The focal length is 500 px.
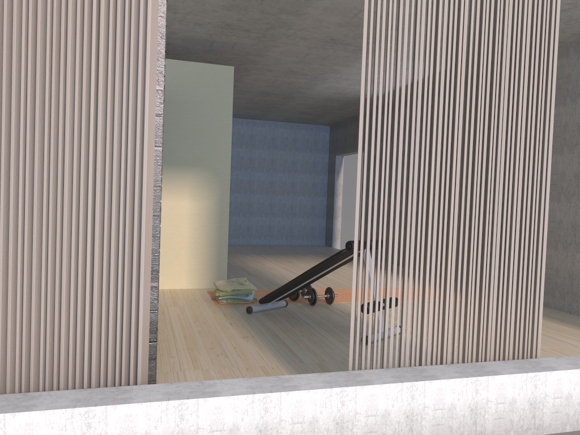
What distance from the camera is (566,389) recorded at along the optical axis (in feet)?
8.09

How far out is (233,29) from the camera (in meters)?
5.15

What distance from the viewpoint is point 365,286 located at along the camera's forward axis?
236 centimetres

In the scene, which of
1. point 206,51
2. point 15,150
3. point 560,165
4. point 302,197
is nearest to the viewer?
point 15,150

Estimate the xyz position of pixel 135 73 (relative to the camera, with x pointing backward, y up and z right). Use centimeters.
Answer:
(-204, 58, -63)

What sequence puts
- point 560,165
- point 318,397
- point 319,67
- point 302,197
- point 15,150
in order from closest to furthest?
1. point 15,150
2. point 318,397
3. point 560,165
4. point 319,67
5. point 302,197

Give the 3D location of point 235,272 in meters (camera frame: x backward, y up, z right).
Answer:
(-6.95, -0.76, -0.75)

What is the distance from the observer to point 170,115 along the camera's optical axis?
548 cm

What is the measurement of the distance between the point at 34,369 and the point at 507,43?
2619mm

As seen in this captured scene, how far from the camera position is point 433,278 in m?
2.46

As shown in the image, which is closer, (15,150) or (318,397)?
(15,150)

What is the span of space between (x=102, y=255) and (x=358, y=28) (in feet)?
12.7

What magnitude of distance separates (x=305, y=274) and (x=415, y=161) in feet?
6.41

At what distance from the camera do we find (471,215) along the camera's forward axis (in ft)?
8.29

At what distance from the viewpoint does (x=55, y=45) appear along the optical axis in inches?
75.9

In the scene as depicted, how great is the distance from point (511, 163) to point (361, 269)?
0.98m

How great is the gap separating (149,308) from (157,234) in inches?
21.4

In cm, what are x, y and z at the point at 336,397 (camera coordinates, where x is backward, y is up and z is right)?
(-211, -76, 19)

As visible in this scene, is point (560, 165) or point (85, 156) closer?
point (85, 156)

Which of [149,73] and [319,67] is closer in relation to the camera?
[149,73]

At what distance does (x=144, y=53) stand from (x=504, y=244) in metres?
1.94

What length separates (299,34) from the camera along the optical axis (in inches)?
206

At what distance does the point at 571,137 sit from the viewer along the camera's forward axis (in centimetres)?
510
